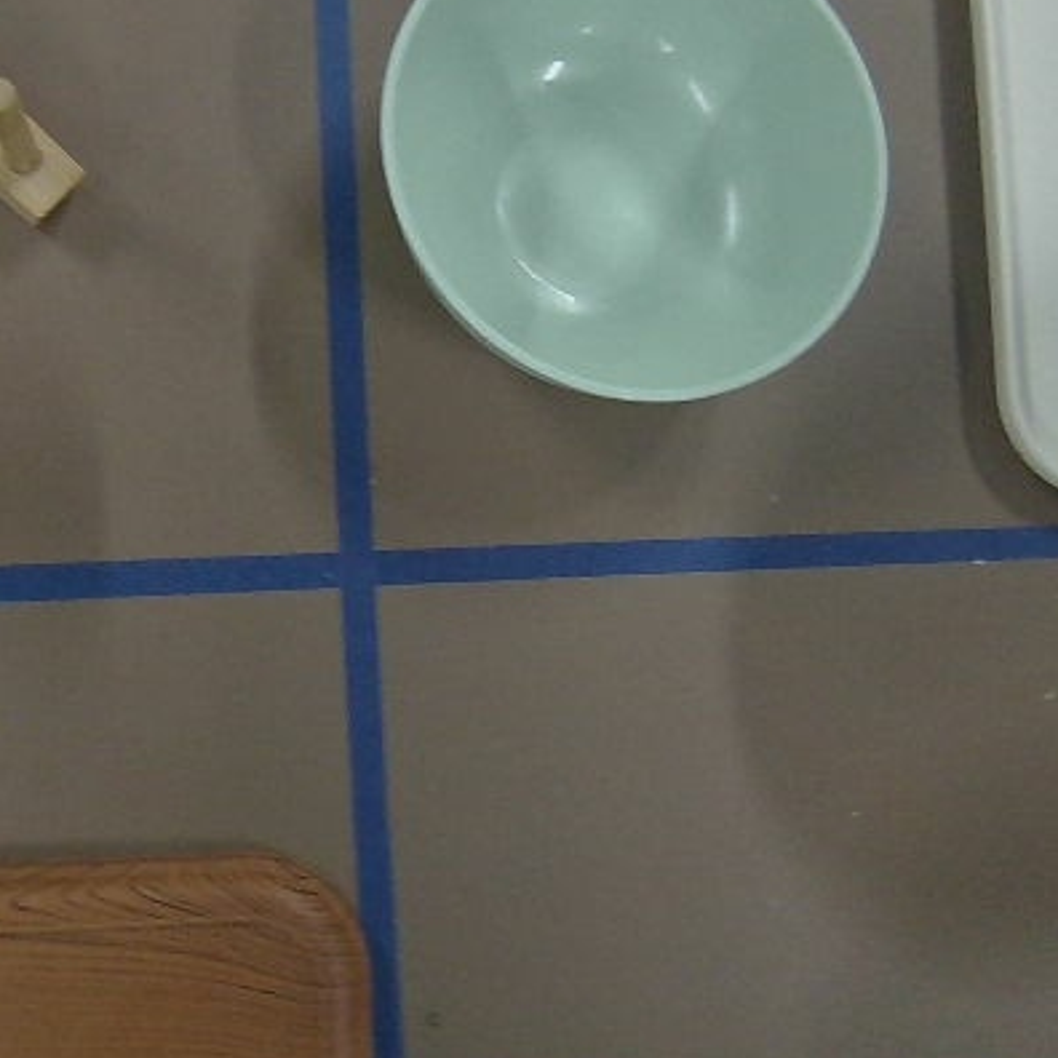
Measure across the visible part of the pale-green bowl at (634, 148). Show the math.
Real span ≈ 13.1 cm
Edges: (383, 148), (885, 148)
Span in pixels = 885 − 383 = 502 px
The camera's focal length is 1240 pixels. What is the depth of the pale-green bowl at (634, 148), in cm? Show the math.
Depth = focal length × real span ÷ span in pixels = 1240 × 13.1 ÷ 502 = 32.4 cm
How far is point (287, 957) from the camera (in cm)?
32.4
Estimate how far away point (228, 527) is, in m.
0.347
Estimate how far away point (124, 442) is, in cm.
34.5
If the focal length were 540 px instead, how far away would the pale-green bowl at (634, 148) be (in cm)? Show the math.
Depth = focal length × real span ÷ span in pixels = 540 × 13.1 ÷ 502 = 14.1 cm
